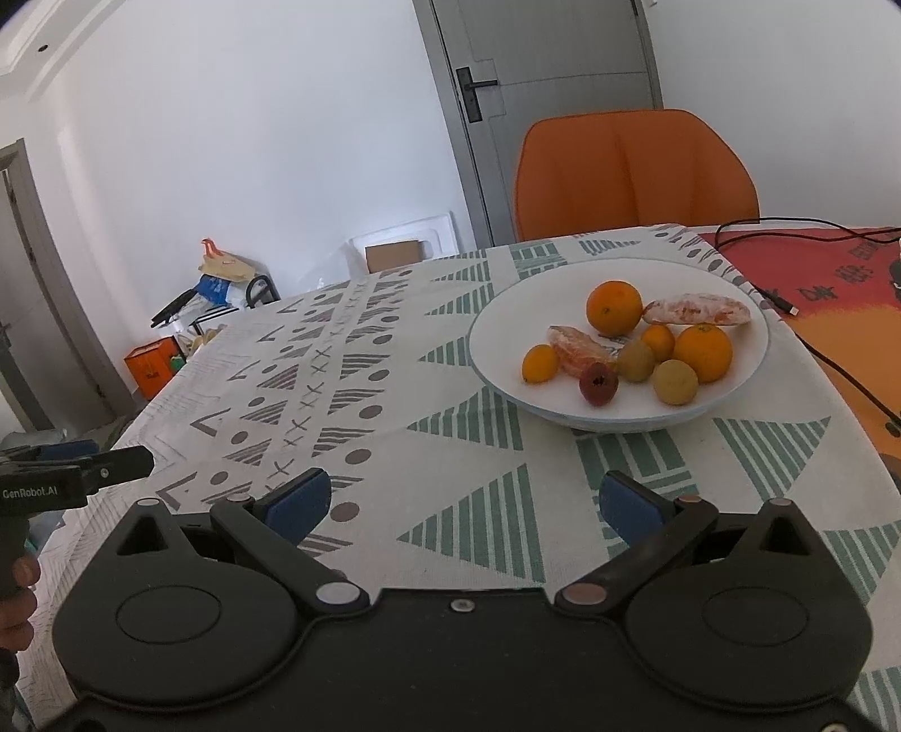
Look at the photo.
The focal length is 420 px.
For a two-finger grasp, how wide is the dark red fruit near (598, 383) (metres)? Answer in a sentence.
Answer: The width across the dark red fruit near (598, 383) works out to 0.025 metres.
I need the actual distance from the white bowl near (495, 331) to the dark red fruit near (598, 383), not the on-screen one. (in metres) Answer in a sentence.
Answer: A string stretched from the white bowl near (495, 331) to the dark red fruit near (598, 383) would measure 0.090 metres.
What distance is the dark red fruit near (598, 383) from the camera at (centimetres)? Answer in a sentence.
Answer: The dark red fruit near (598, 383) has a depth from the camera of 24.2 centimetres.
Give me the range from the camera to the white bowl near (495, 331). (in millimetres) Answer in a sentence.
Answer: The white bowl near (495, 331) sits 301 millimetres from the camera.
